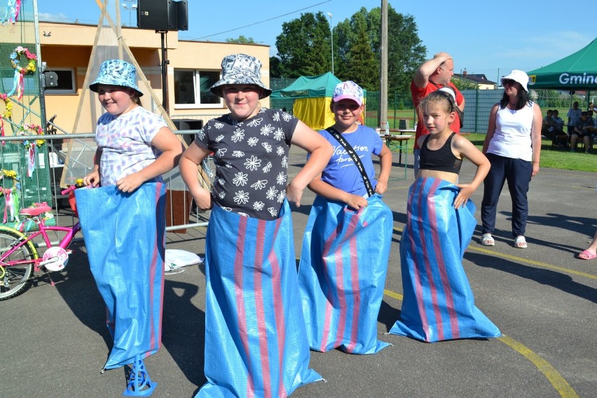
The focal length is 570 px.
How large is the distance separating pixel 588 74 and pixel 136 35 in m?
14.2

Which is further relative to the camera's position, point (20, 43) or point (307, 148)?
point (20, 43)

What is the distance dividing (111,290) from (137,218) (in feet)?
1.56

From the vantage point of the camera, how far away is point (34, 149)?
6.69m

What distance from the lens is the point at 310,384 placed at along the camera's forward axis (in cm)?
338

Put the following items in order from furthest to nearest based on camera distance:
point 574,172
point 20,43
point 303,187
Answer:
point 574,172 > point 20,43 > point 303,187

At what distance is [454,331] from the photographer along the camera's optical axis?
12.9 ft

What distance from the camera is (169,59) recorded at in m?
21.0

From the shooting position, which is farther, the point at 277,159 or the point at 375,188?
the point at 375,188

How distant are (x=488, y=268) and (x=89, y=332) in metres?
3.81

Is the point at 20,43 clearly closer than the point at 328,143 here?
No

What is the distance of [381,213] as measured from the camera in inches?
141

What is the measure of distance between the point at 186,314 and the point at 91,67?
494cm

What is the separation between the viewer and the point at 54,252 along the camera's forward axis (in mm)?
4859

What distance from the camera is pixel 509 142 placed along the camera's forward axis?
642cm

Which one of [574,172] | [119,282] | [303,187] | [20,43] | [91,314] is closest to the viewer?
[303,187]

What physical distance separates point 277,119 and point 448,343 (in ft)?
6.75

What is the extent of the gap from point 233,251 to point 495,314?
2.56 meters

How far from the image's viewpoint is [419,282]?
3.95 meters

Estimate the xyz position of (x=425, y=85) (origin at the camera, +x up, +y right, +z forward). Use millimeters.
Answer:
(1019, 1138, 5117)

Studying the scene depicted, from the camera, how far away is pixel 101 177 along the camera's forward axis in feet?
12.4

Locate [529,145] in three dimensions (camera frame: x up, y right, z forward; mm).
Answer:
(605, 2605, 6449)

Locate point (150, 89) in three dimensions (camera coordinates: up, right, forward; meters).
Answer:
(1.44, -1.95, 7.53)
